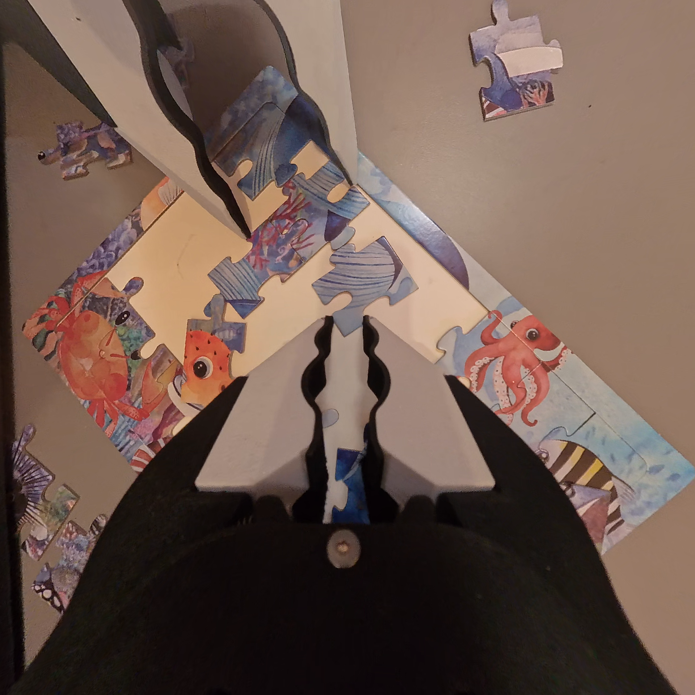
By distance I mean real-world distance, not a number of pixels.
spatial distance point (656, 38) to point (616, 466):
8.2in
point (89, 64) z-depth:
3.8in
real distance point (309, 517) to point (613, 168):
9.2in
